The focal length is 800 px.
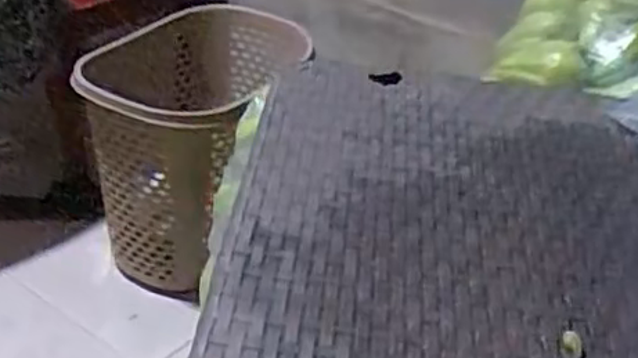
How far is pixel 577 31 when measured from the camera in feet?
3.710

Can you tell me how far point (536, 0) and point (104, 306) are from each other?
0.883 metres

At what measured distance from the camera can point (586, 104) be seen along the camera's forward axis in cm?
68.3

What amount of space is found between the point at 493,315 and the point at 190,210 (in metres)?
0.865

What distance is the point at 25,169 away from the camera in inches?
58.95

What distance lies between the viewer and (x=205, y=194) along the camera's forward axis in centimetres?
125.2

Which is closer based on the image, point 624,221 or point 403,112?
point 624,221

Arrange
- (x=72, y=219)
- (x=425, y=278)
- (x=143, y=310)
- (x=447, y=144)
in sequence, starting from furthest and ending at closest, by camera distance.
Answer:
(x=72, y=219)
(x=143, y=310)
(x=447, y=144)
(x=425, y=278)

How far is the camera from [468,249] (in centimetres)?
52.0

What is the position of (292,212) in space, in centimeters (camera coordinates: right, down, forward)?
(-1.7, 2.2, 52.2)

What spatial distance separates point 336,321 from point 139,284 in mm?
1034

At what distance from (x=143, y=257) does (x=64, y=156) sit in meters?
0.244

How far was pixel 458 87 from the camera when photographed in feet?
2.311

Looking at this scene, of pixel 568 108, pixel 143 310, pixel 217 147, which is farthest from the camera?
pixel 143 310

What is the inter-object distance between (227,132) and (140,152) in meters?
0.169

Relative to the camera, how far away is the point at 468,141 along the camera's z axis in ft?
2.048

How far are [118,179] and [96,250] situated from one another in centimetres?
20.6

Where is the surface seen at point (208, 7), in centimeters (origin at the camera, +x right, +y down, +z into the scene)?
(-20.4, -31.5, 147.8)

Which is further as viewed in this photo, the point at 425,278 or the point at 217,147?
the point at 217,147

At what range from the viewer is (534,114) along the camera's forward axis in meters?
0.676

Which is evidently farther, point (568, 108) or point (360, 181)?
point (568, 108)

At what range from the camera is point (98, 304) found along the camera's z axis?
4.586 feet

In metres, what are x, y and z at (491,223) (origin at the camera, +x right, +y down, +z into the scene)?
(0.118, 0.030, 0.546)
